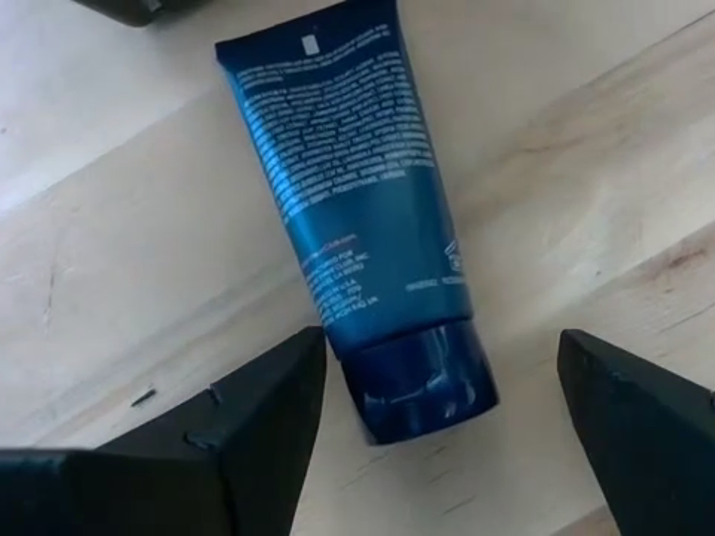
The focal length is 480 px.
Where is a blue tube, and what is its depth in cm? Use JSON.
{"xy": [319, 73], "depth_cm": 10.9}
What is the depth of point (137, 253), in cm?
12.3
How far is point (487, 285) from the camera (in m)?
0.118
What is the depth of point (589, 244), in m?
0.117
